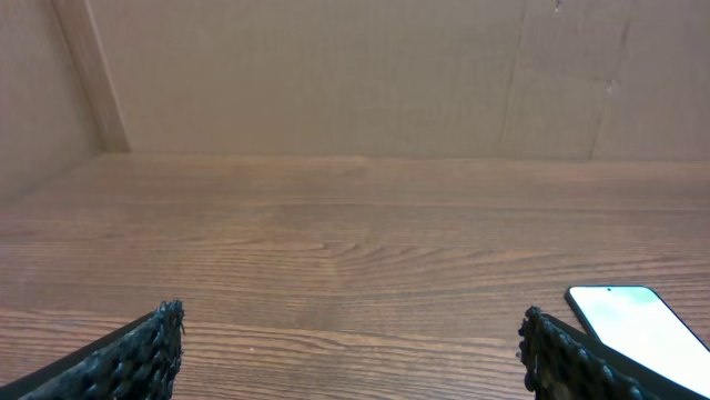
> Range to pixel (579, 139)?
Around 57.4 cm.
> the depth at pixel (253, 112)?
Around 60.7 cm.
> Depth estimate for pixel (588, 329), please.
Around 29.0 cm.
> For pixel (108, 356) and pixel (178, 226), whose distance to the camera is larger?
Pixel (178, 226).
> Does the gap between the lens and pixel (404, 49) exceed 90 cm?
No.
> How far is pixel (253, 112) located from pixel (579, 139)?
Around 53.5 cm.
